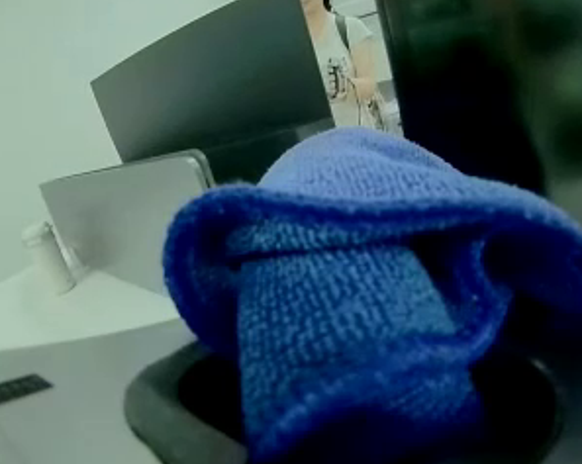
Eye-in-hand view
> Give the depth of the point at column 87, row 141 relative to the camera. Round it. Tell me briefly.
Looking through the camera, the point at column 87, row 141 is about 64 inches away.
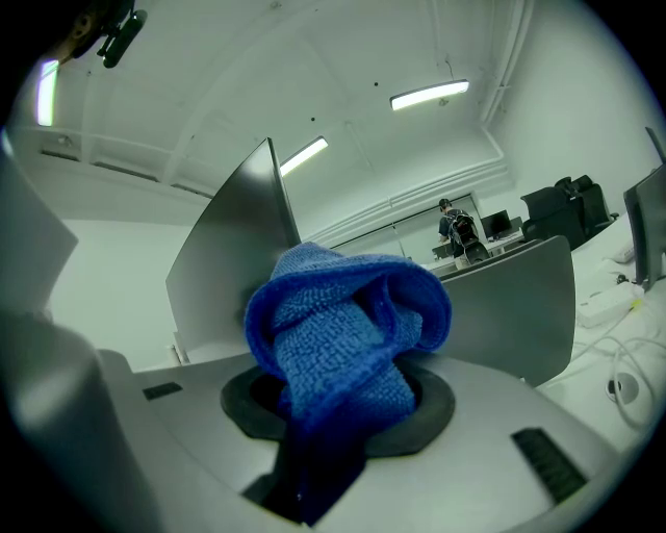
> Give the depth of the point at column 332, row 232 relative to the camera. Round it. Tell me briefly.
Looking through the camera, the point at column 332, row 232 is about 131 inches away.
